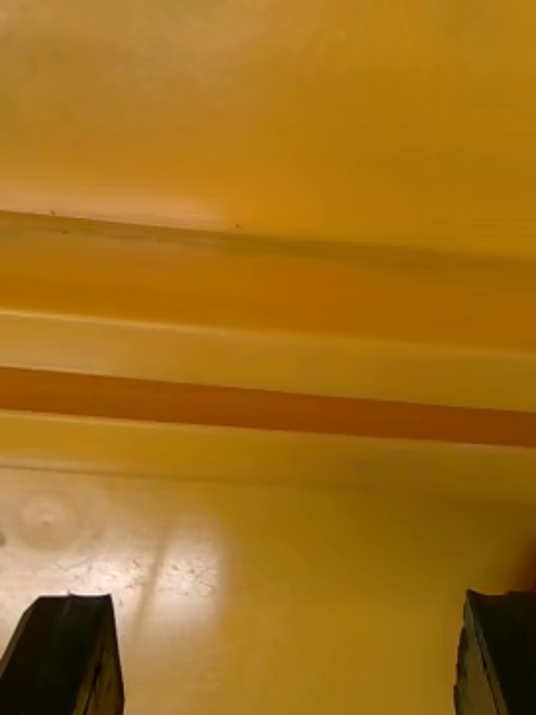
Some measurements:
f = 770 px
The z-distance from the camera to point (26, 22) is 20.8 cm.
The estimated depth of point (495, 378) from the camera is 17.8 cm.
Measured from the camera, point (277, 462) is 18.9 cm away.
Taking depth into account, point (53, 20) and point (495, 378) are 15.3 cm apart.
